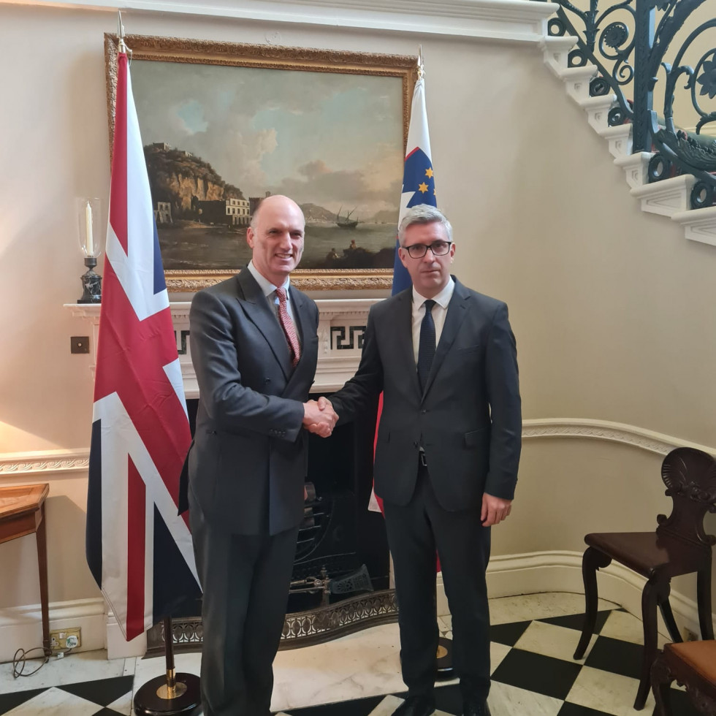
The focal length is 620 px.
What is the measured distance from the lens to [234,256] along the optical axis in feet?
9.16

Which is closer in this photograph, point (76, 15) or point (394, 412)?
point (394, 412)

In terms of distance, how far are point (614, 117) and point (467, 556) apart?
222 centimetres

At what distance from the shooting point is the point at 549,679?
8.16ft

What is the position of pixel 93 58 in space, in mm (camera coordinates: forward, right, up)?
(2590, -1101, 1243)

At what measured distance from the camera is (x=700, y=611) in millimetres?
2387

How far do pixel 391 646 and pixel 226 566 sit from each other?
4.11 feet

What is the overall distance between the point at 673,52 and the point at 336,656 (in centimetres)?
419

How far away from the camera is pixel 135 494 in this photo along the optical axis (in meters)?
2.38

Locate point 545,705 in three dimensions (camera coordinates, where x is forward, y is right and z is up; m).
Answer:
(2.32, 0.70, -1.30)

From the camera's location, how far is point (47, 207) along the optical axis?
2613 millimetres

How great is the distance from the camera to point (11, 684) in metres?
2.53

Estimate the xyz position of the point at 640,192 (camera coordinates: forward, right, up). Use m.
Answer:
(2.81, 1.27, 0.75)

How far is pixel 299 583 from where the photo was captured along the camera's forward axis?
3.04 m

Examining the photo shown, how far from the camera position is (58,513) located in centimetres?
275

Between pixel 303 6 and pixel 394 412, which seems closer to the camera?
pixel 394 412

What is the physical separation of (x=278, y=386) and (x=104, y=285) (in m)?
0.89

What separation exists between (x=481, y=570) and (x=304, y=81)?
2198 mm

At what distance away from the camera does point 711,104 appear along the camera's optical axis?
405 cm

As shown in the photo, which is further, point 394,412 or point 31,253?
point 31,253

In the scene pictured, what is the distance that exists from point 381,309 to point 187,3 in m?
1.62
